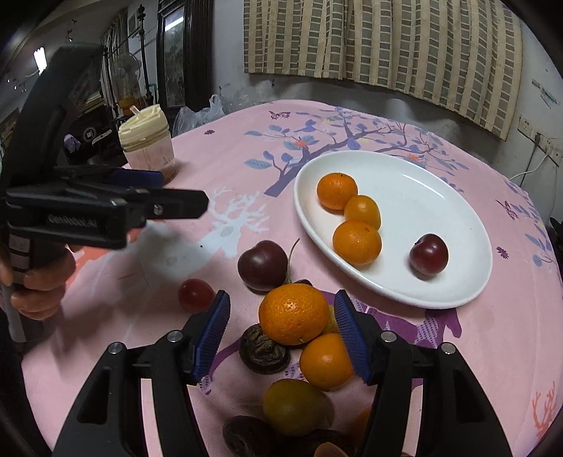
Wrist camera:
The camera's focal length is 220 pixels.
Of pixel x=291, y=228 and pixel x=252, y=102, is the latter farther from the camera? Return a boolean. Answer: True
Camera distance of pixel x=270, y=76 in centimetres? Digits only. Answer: 102.7
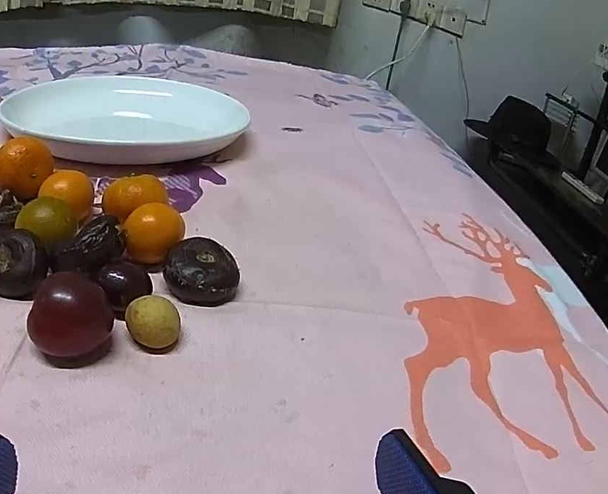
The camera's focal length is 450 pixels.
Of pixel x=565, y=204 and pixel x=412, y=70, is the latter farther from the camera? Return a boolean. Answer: True
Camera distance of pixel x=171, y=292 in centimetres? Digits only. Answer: 23.3
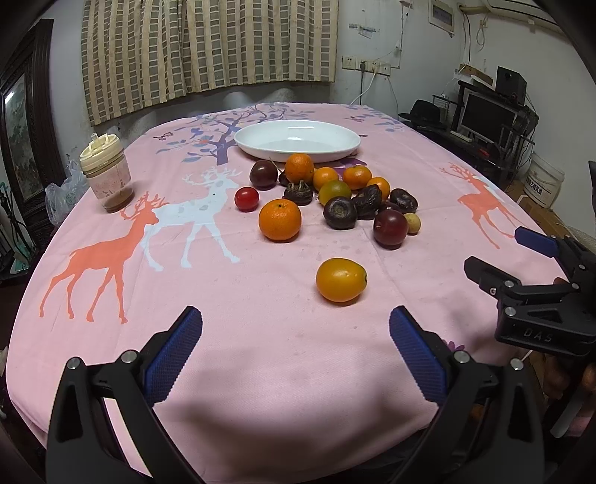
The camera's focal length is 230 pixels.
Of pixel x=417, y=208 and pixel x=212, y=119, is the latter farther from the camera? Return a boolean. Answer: True
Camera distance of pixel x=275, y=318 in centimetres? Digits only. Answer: 17.5
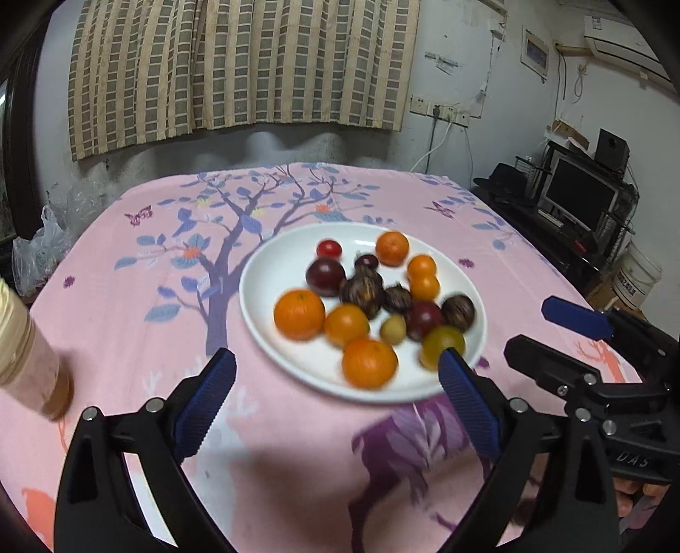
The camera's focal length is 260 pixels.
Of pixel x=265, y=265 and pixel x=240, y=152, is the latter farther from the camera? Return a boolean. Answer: True
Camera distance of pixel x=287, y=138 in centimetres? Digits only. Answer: 91.9
